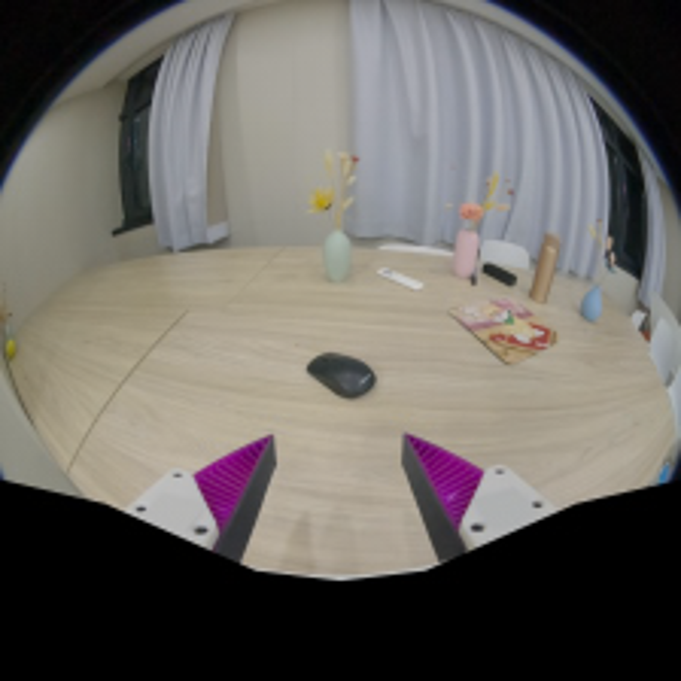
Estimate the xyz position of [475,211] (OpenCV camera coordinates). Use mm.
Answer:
(355, -338, 576)

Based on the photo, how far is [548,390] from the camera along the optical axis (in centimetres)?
36.1

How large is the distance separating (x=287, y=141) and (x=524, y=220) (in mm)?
1285

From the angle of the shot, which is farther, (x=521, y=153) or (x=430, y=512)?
(x=521, y=153)

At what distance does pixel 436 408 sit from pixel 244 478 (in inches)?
11.99

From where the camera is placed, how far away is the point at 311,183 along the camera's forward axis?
3.759ft

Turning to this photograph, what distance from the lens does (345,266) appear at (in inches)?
25.16

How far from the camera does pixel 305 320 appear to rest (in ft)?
1.745

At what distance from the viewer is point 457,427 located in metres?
0.323

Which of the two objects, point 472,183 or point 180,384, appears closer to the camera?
point 180,384

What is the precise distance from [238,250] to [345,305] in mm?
597

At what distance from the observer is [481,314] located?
554 mm

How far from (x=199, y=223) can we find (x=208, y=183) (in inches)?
8.17

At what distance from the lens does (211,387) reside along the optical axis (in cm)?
37.8

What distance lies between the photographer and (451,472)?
0.105 metres

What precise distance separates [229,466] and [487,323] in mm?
567

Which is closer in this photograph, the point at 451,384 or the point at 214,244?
the point at 451,384

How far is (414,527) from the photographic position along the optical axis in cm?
21.8

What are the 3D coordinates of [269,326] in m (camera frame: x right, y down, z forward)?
(-0.142, -0.025, 0.515)

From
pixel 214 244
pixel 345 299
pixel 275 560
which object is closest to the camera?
pixel 275 560

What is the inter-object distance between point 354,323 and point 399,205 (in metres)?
0.918

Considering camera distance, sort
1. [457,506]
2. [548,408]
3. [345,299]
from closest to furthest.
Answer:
[457,506] → [548,408] → [345,299]

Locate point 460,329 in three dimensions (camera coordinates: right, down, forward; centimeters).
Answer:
(24.6, -2.0, 51.1)
